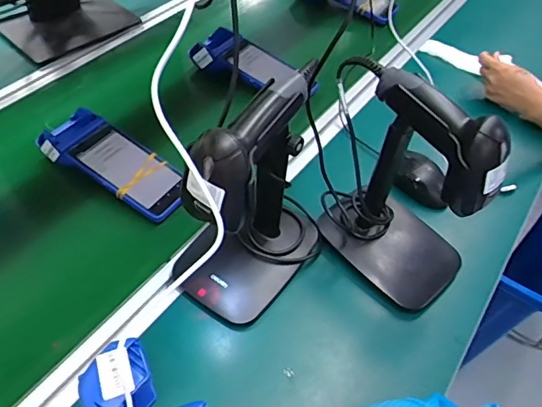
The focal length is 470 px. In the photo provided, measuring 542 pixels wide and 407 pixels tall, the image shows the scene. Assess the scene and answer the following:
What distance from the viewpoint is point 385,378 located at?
50.5cm

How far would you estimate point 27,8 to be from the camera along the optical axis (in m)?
0.89

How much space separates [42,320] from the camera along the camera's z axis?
0.60m

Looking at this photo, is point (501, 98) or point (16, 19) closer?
point (501, 98)

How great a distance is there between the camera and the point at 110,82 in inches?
38.30

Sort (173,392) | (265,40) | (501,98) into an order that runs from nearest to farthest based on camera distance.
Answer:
(173,392) < (501,98) < (265,40)

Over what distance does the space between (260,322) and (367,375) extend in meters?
0.13

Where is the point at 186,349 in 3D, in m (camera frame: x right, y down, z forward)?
(-0.091, 0.157, 0.506)

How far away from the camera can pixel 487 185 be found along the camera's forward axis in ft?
1.39

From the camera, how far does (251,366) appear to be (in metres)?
0.50

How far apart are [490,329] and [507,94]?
0.41 metres

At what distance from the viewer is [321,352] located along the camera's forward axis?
1.702 ft

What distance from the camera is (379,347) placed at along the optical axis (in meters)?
0.53

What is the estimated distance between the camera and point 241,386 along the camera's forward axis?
0.49m

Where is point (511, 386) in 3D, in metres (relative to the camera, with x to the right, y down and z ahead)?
(0.719, 0.546, 1.405)

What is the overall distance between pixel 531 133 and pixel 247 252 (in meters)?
0.55

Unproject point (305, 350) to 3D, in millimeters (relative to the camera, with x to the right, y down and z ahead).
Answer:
(37, 161, 516)

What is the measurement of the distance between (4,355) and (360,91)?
2.108 feet

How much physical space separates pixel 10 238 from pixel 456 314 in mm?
760

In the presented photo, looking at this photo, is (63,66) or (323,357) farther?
(63,66)

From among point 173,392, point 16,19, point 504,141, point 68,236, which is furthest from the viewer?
point 16,19

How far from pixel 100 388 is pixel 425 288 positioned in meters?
0.37

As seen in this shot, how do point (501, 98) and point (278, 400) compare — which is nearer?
point (278, 400)
